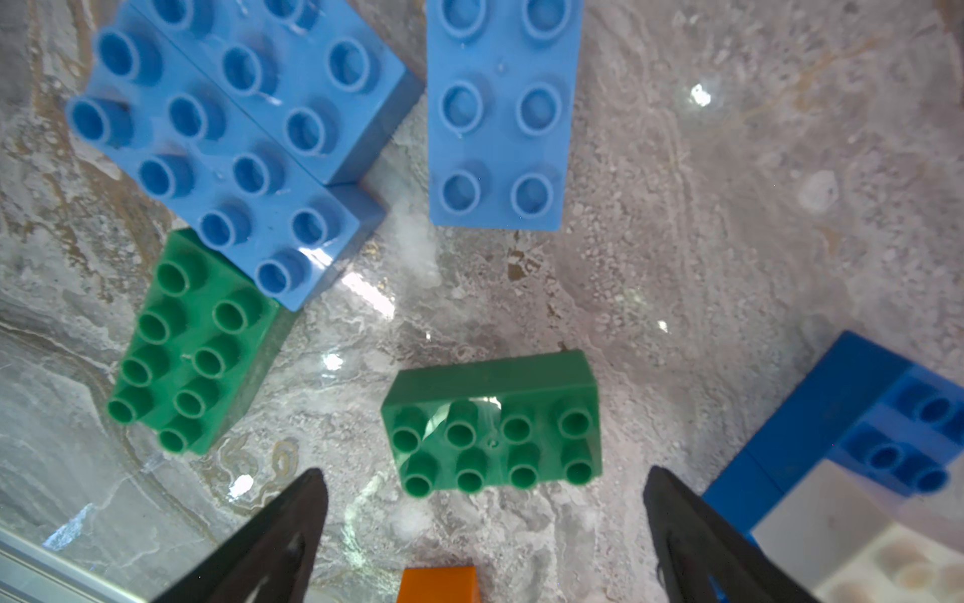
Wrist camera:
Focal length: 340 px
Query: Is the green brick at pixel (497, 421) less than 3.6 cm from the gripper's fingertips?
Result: Yes
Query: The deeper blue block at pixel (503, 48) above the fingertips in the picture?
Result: Yes
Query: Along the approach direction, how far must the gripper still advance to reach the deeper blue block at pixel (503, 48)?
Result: ~2.0 cm
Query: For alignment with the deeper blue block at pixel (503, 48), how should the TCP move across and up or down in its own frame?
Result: Right by 0.4 cm; up by 9.9 cm
